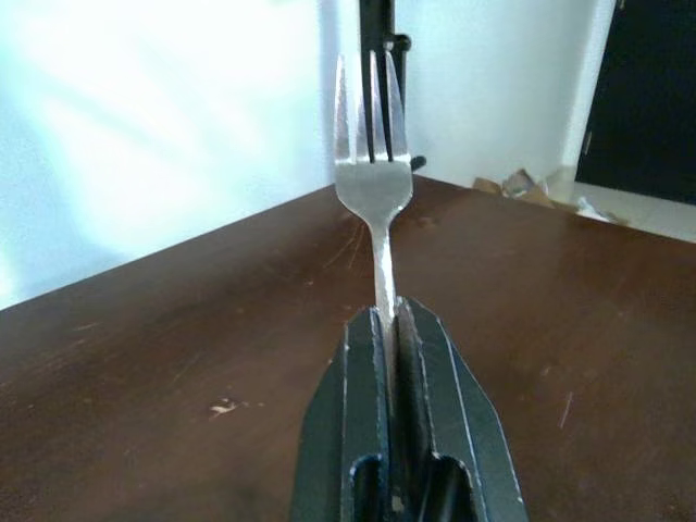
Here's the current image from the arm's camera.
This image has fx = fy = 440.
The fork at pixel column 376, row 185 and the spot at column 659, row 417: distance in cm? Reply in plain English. They're about 28.3 centimeters apart.
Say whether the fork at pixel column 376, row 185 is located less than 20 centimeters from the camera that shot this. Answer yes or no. yes
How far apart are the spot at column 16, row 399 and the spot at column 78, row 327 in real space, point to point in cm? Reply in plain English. approx 8.9 centimeters
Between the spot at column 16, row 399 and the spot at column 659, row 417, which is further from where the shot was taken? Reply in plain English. Probably the spot at column 16, row 399.
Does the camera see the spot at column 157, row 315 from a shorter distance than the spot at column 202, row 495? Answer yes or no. no
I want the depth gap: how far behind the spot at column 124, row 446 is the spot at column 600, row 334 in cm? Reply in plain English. The spot at column 600, row 334 is 7.3 centimeters farther back.
